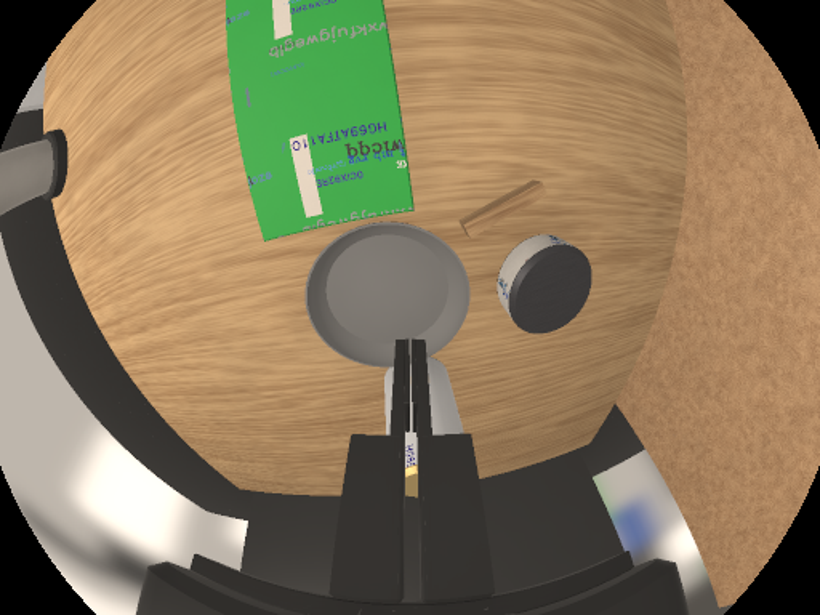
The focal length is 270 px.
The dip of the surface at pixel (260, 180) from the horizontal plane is 0 deg.
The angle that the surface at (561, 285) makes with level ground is 0 deg.
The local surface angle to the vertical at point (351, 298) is 90 deg.
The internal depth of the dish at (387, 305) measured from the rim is 2 centimeters.
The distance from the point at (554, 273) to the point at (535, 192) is 6 centimeters.
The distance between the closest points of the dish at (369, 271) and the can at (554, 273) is 3 centimeters.
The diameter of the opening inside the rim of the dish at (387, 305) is 13 centimeters.
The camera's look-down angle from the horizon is 59 deg.
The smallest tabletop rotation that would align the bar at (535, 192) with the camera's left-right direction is 31 deg.
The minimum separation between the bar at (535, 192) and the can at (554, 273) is 3 centimeters.
